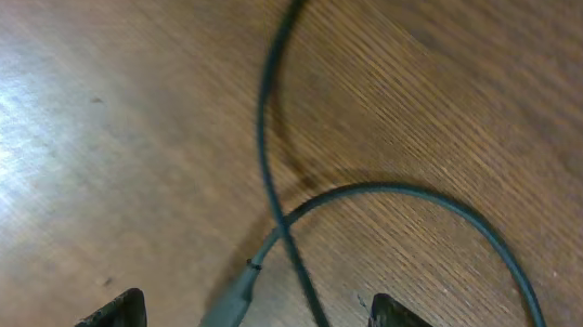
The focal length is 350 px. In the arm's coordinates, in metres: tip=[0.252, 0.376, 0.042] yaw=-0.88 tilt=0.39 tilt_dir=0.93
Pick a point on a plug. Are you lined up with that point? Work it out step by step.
Plug: pixel (225, 314)
Where the gripper would land: (272, 256)
Gap right in the picture ~ -0.019 m
Gap up in the picture ~ -0.026 m
Picture right, in the arm's axes = (cos(yaw), sin(yaw)) = (cos(-0.88), sin(-0.88)) = (0.637, -0.771)
Picture up, in the arm's axes = (-sin(yaw), cos(yaw)) = (0.771, 0.637)
Move = gap right * picture right + gap up * picture up = -0.019 * (0.637, -0.771) + (-0.026) * (0.771, 0.637) = (-0.032, -0.002) m
Target = tip + move = (0.252, 0.376) + (-0.032, -0.002) = (0.220, 0.374) m
Length of the move = sqrt((-0.032)**2 + (-0.002)**2) = 0.032 m
Lined up (within 0.02 m)? 0.032 >= 0.02, so no
